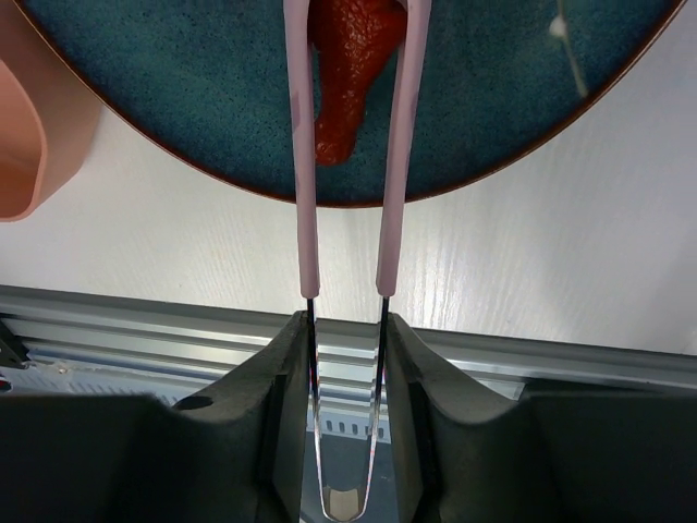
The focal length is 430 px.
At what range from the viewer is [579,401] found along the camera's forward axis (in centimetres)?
3.4

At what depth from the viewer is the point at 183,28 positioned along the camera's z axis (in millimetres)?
153

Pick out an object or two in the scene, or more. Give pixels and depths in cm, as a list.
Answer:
- teal plate (163,98): 16.3 cm

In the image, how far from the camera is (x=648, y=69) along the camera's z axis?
14.9 centimetres

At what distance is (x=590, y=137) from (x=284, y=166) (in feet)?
0.404

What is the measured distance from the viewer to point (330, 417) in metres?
0.358

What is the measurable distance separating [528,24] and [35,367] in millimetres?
458

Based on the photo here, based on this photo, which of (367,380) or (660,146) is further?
(367,380)

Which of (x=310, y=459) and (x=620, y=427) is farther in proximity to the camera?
(x=310, y=459)

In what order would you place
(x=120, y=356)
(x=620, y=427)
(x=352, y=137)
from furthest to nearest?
(x=120, y=356)
(x=352, y=137)
(x=620, y=427)

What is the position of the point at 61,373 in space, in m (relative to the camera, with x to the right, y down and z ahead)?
(-0.261, 0.096, 0.378)

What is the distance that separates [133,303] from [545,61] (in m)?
0.289

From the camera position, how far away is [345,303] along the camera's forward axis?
26.1 centimetres

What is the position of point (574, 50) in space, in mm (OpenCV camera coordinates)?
(67, -65, 128)

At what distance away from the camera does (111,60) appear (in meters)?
0.155

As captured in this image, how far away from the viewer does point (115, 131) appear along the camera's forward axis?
20.4 centimetres

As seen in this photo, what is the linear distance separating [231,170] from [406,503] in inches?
5.45

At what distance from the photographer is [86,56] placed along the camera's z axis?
153mm
